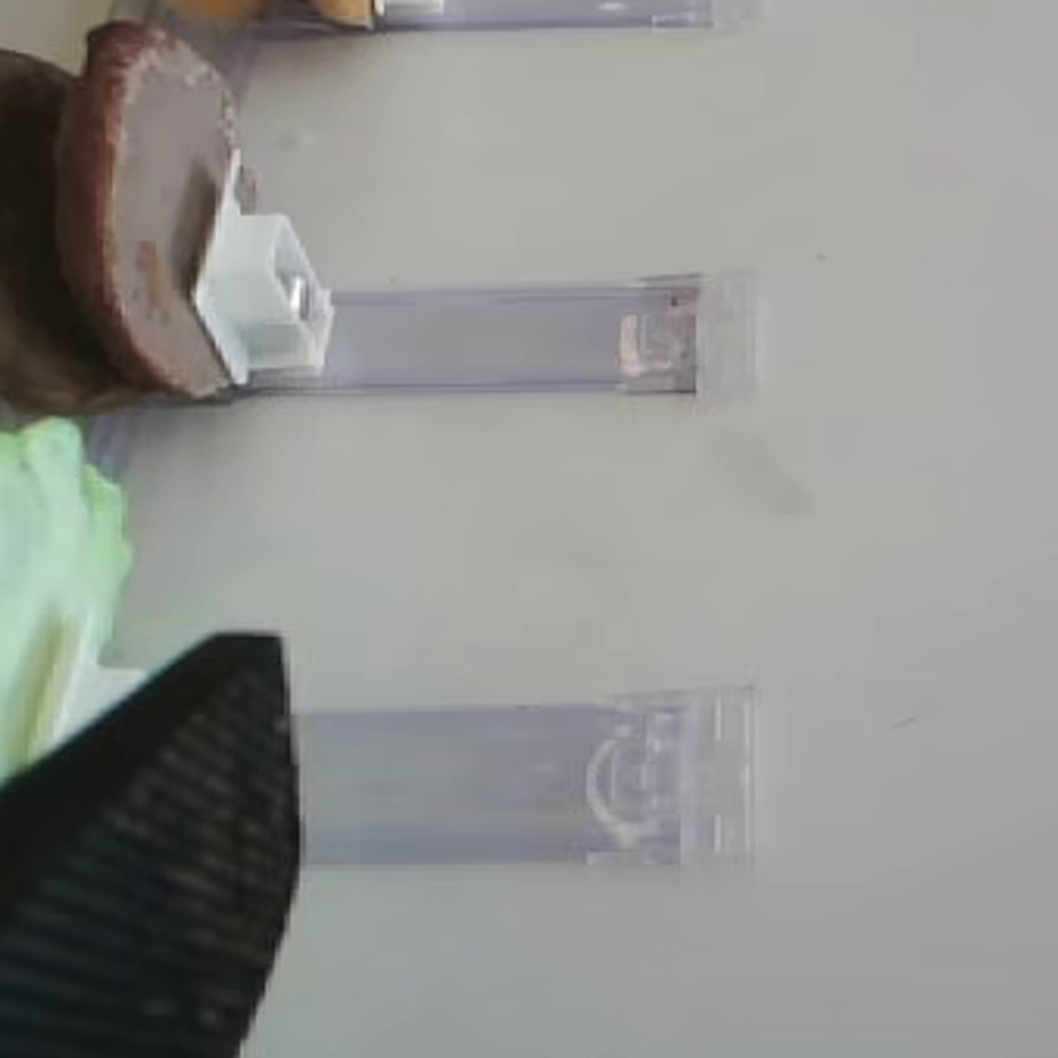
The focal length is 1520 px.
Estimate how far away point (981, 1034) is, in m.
0.299
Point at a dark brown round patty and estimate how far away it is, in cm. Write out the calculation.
Location: (148, 120)
Opposite edges: (140, 377), (149, 28)
Span in pixels = sqrt((149 - 140)**2 + (377 - 28)**2) = 349 px
Real span ~ 8.0 cm
Distance = focal length * real span / span in pixels = 1520 * 8.0 / 349 = 34.8 cm
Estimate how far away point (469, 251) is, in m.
0.433
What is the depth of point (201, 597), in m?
0.368
